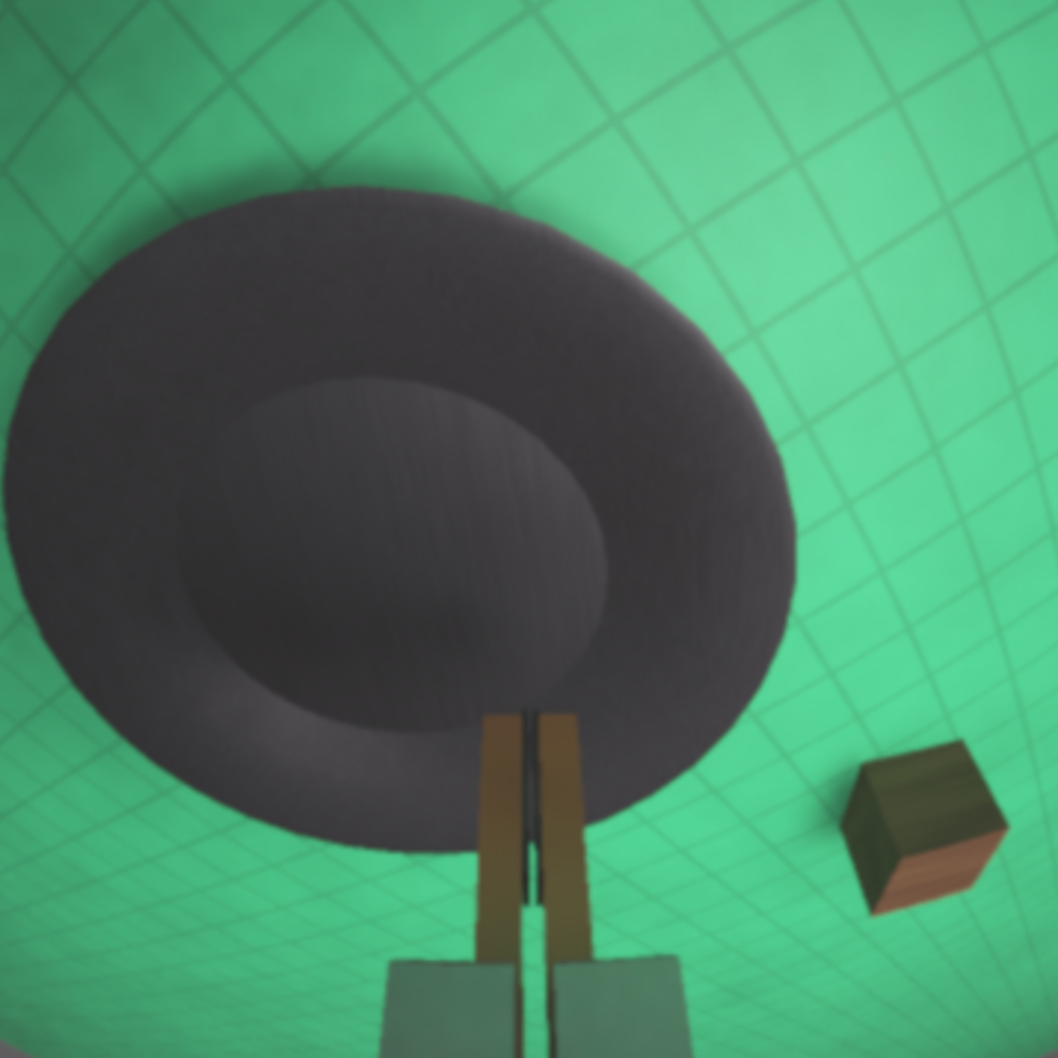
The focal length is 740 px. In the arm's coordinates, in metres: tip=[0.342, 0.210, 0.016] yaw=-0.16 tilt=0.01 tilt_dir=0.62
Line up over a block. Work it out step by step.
Block: pixel (920, 825)
Spot straight below the gripper: (527, 625)
Error right in the image ≈ 0.111 m
Error up in the image ≈ -0.066 m
Image right, in the arm's axes = (cos(yaw), sin(yaw)) = (cos(-0.16), sin(-0.16)) = (0.987, -0.159)
Image up, in the arm's axes = (-sin(yaw), cos(yaw)) = (0.159, 0.987)
Move = error right × image right + error up × image up = 0.111 × (0.987, -0.159) + (-0.066) × (0.159, 0.987) = (0.099, -0.083) m
Target = tip + move = (0.342, 0.210) + (0.099, -0.083) = (0.441, 0.127) m
Distance to move = √(0.099² + (-0.083)²) = 0.129 m
Lined up already (within 0.02 m)? 0.129 ≥ 0.02, so no
